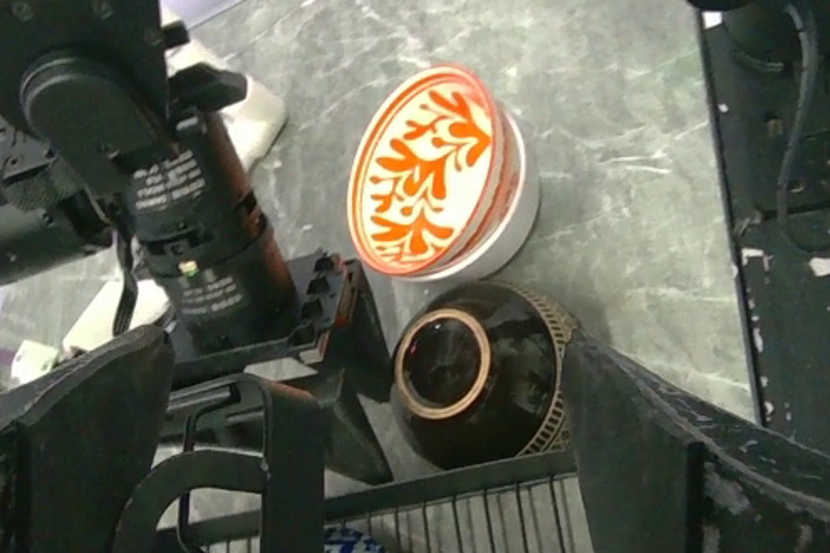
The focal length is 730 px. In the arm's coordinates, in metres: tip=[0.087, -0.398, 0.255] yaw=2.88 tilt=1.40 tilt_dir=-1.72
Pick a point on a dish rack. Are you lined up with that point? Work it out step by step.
Dish rack: pixel (482, 527)
Spot straight below the gripper: (680, 497)
Offset right in the image ≈ -0.102 m
Offset up in the image ≈ -0.006 m
Image right, in the arm's axes = (cos(yaw), sin(yaw)) = (cos(2.88), sin(2.88)) = (-0.966, 0.259)
Image up, in the arm's axes = (-sin(yaw), cos(yaw)) = (-0.259, -0.966)
Move = offset right × image right + offset up × image up = -0.102 × (-0.966, 0.259) + (-0.006) × (-0.259, -0.966) = (0.100, -0.021) m
Goal = tip + move = (0.087, -0.398) + (0.100, -0.021) = (0.187, -0.419) m
Length of the move = √(0.100² + (-0.021)²) = 0.102 m
Lined up (within 0.02 m)? 0.102 ≥ 0.02, so no
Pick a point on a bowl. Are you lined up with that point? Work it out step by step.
Bowl: pixel (477, 384)
Spot straight below the gripper: (680, 497)
Offset right in the image ≈ -0.069 m
Offset up in the image ≈ 0.050 m
Image right, in the arm's axes = (cos(yaw), sin(yaw)) = (cos(2.88), sin(2.88)) = (-0.966, 0.259)
Image up, in the arm's axes = (-sin(yaw), cos(yaw)) = (-0.259, -0.966)
Move = offset right × image right + offset up × image up = -0.069 × (-0.966, 0.259) + 0.050 × (-0.259, -0.966) = (0.054, -0.066) m
Goal = tip + move = (0.087, -0.398) + (0.054, -0.066) = (0.141, -0.464) m
Length of the move = √(0.054² + (-0.066)²) = 0.085 m
Lined up (within 0.02 m)? 0.085 ≥ 0.02, so no
